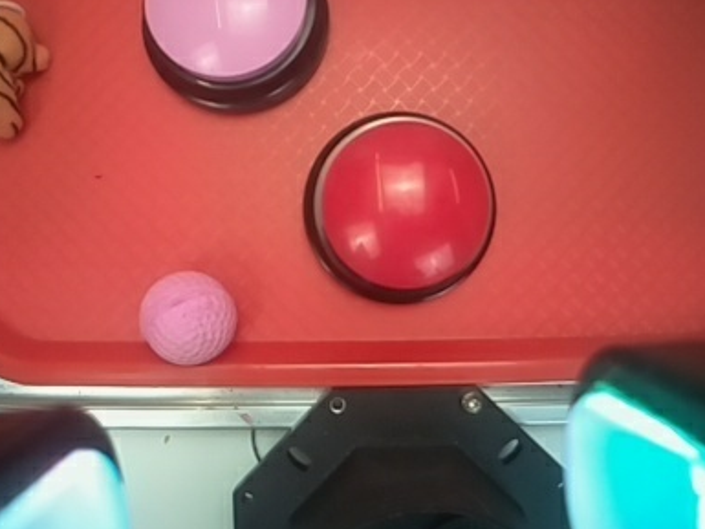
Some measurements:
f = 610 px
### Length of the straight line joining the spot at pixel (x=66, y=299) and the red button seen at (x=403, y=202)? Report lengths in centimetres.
I get 16.4 cm.

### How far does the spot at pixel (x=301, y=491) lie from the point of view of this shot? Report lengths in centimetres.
I'd estimate 26.7 cm.

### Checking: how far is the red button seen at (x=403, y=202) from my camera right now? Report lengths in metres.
Close to 0.246 m.

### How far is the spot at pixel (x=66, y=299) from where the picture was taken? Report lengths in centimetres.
That's 28.1 cm.

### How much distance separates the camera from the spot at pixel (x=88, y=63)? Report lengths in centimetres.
About 27.8 cm.

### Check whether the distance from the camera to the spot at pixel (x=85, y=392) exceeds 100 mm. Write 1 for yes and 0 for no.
1

